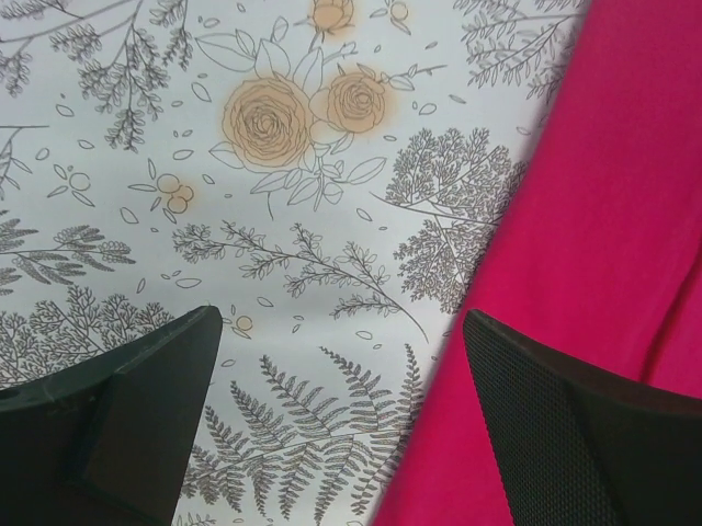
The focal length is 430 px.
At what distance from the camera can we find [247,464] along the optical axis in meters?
0.22

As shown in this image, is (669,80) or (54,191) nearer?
(54,191)

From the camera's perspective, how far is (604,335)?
22.6cm

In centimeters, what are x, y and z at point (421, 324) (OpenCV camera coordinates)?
(4.0, 2.9, 21.7)

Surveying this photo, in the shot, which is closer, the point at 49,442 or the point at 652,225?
the point at 49,442

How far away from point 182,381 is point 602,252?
20.6 centimetres

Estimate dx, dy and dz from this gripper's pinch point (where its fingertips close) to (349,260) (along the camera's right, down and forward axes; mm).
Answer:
(5, -21, 57)

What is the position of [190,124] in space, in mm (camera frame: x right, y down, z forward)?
(-66, -62, 186)

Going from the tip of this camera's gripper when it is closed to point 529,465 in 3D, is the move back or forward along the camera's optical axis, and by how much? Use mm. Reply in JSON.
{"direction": "back", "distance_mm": 53}

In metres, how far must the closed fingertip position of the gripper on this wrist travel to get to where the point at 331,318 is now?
0.06

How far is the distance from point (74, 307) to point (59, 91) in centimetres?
9.3

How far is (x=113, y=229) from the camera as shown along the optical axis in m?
0.19

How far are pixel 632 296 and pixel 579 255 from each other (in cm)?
3.9

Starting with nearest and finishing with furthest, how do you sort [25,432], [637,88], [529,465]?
[25,432]
[529,465]
[637,88]

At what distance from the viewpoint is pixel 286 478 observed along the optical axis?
0.22 meters

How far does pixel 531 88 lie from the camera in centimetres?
20.3

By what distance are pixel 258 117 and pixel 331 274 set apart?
0.08m

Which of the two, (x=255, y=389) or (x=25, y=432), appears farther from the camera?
(x=255, y=389)

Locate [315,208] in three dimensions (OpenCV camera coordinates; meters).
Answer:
(-0.012, -0.027, 0.200)

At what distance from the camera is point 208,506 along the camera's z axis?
21.9cm

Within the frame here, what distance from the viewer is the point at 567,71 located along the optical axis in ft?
0.66

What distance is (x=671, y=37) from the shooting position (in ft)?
0.67

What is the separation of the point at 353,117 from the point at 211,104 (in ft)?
0.21

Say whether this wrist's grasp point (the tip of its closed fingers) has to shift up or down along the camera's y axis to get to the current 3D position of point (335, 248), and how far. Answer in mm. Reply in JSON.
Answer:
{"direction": "up", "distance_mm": 27}

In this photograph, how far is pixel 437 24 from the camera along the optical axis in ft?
0.63

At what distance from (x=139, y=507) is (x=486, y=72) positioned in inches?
8.29

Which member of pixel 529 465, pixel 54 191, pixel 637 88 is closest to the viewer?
pixel 529 465
